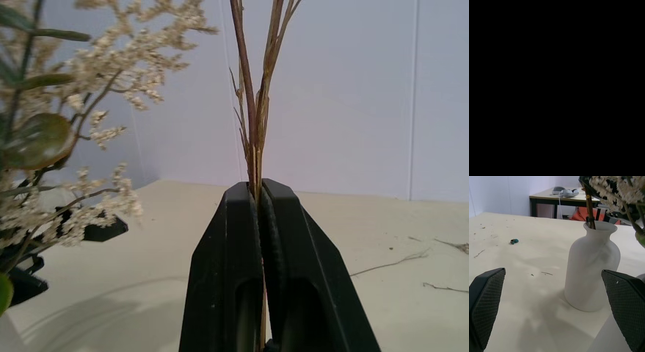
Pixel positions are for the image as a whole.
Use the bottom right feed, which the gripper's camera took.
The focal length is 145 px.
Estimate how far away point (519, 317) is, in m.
0.24
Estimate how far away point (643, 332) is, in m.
0.06
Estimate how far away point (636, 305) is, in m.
0.07
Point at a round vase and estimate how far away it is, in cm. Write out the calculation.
Location: (592, 270)
Endpoints: (568, 262), (616, 269)
Apparent size = √((616 - 568)² + (269 - 262)²) = 49 px
Actual size ≈ 7.4 cm
Distance = focal length × actual size / apparent size = 145 × 7.4 / 49 = 21.9 cm
